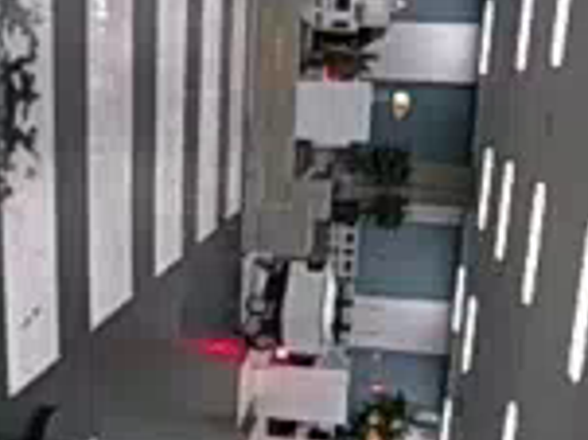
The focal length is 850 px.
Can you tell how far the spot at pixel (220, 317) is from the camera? About 606.5 cm
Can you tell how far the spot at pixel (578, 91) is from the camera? About 760.3 cm
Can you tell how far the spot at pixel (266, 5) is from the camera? About 698.6 cm
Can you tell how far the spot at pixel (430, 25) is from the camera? About 1083.9 cm
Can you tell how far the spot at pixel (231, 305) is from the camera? About 653.9 cm
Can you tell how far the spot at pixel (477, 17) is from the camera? About 1078.7 cm
